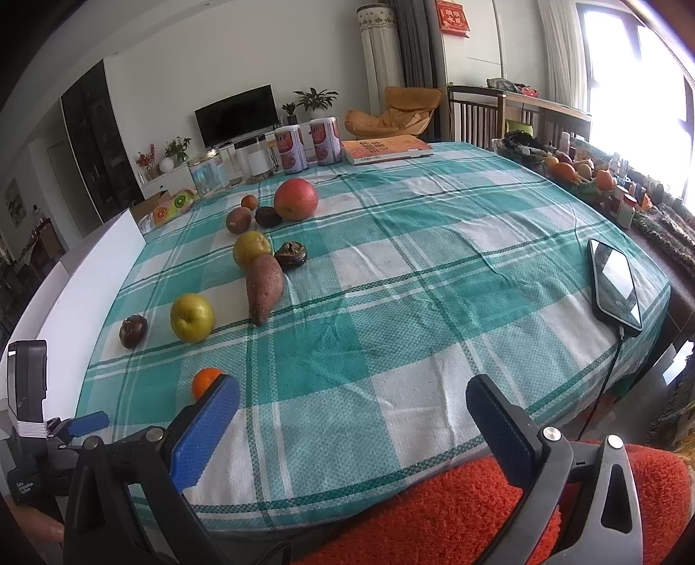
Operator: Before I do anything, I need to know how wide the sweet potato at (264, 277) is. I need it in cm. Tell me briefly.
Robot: About 3.8 cm across.
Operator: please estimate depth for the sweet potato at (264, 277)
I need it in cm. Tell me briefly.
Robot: 25.3 cm, roughly.
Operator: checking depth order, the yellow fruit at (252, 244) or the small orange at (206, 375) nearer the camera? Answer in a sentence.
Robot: I'd say the small orange.
